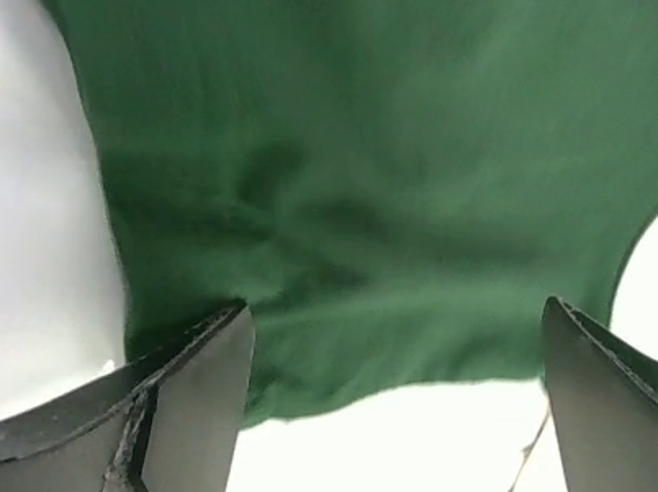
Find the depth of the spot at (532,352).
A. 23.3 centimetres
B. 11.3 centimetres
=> A. 23.3 centimetres
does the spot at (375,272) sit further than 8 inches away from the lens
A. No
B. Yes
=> A. No
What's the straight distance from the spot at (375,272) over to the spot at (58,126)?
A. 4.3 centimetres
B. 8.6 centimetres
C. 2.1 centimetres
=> B. 8.6 centimetres
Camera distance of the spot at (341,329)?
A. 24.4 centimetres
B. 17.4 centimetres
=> B. 17.4 centimetres
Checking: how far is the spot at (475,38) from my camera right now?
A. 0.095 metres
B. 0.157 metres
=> B. 0.157 metres
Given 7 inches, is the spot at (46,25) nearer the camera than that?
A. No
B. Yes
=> B. Yes
